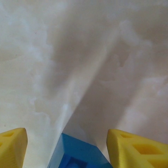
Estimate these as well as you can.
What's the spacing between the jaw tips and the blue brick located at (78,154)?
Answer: I'd put it at 1.8 cm.
